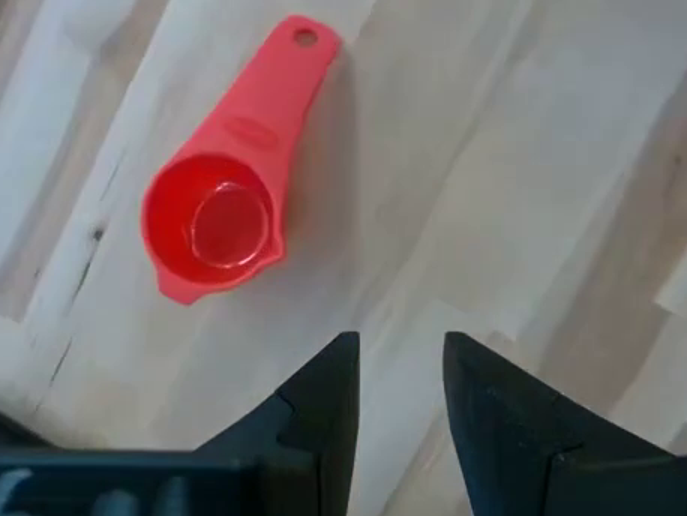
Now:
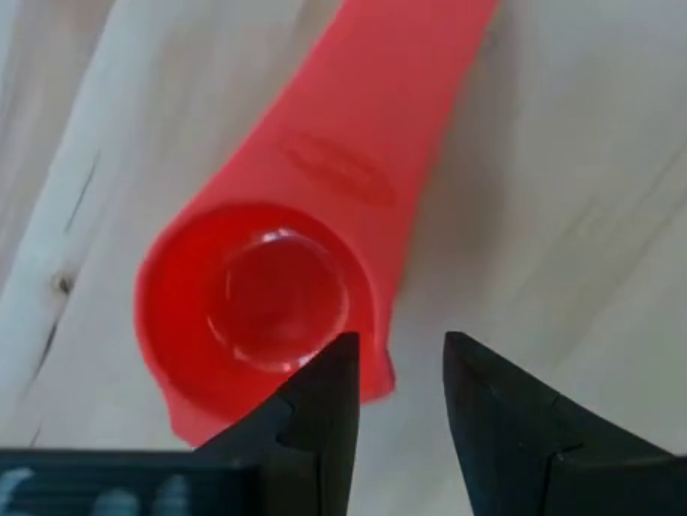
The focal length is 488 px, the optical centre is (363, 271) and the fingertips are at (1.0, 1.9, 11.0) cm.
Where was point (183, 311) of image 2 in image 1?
[170, 228]
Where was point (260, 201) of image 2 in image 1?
[216, 153]
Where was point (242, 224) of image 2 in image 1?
[205, 177]
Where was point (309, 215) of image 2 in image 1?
[241, 161]
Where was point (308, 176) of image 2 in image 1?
[238, 140]
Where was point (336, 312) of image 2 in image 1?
[261, 234]
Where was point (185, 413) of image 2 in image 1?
[170, 279]
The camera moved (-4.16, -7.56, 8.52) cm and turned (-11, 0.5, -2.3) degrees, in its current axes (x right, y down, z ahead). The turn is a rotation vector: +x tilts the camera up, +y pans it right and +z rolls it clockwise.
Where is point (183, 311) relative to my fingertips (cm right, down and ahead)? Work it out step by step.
In image 1: (170, 228)
Lens distortion: small
Corrected for the turn = (170, 228) rotated by (11, -0.5, 2.3) degrees = (161, 122)
Shift in y = 122 - 311 = -189 px
Pixels from centre = 122 - 271 = -149 px
Depth = (focal length · move down - pixels from centre · move ahead) / shift = (488 · (-7.56) - (-149) · 8.52) / (-189) = (-3689.28 - (-1269.48)) / (-189) = -2419.8 / (-189) = 12.8 cm
Right of the camera = (x - centre x) · depth / focal length = (183 - 363) · 12.8 / 488 = -4.7 cm
Down from the camera = (y - centre y) · depth / focal length = (311 - 271) · 12.8 / 488 = 1.0 cm
Offset = (right, down, depth) - fingertips = (-4.7, 1.0, 12.8) - (1.0, 1.9, 11.0) = (-5.7, -0.9, 1.8) cm
If I closed now, would that point be between the fingertips? no
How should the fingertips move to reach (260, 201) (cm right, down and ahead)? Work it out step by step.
In image 1: (216, 153)
Lens distortion: small
Corrected for the turn = (216, 153) rotated by (11, -0.5, 2.3) degrees = (208, 41)
Shift in y = 41 - 201 = -160 px
Pixels from centre = 41 - 271 = -230 px
Depth = (focal length · move down - pixels from centre · move ahead) / shift = (488 · (-7.56) - (-230) · 8.52) / (-160) = (-3689.28 - (-1959.6)) / (-160) = -1729.68 / (-160) = 10.8 cm
Right of the camera = (x - centre x) · depth / focal length = (260 - 363) · 10.8 / 488 = -2.3 cm
Down from the camera = (y - centre y) · depth / focal length = (201 - 271) · 10.8 / 488 = -1.5 cm
Offset = (right, down, depth) - fingertips = (-2.3, -1.5, 10.8) - (1.0, 1.9, 11.0) = (-3.3, -3.4, -0.2) cm
If I closed now, would that point be between the fingertips? no
